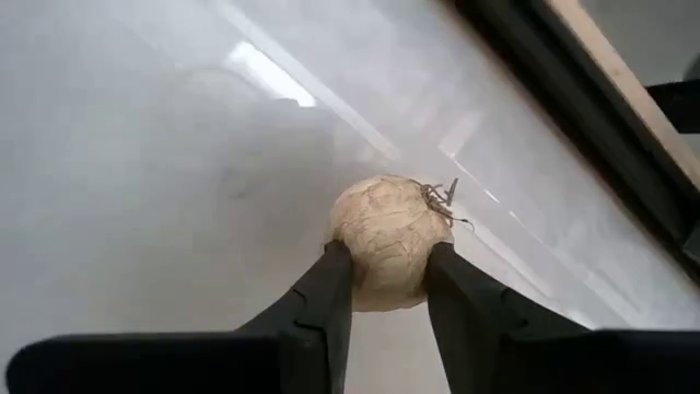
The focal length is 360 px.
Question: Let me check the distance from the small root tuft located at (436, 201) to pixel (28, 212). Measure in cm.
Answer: 15.7 cm

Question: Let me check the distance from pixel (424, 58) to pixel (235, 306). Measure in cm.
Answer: 13.8 cm

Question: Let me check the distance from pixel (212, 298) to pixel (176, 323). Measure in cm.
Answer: 1.9 cm

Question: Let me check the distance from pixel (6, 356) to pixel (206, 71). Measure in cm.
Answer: 14.3 cm

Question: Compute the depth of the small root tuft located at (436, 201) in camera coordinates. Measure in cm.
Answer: 10.8 cm

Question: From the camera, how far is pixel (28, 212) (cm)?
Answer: 13.9 cm

